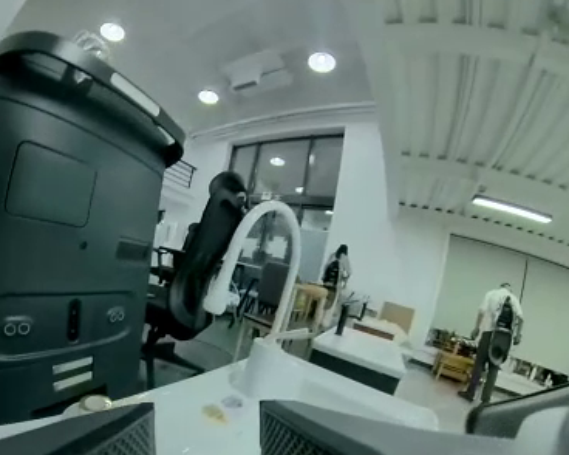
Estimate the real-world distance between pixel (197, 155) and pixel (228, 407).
27.2 feet
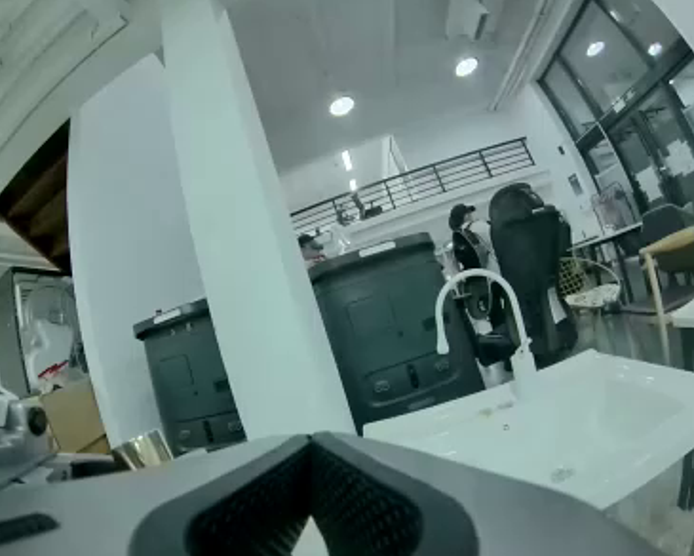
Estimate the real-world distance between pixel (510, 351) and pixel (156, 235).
5.9 feet
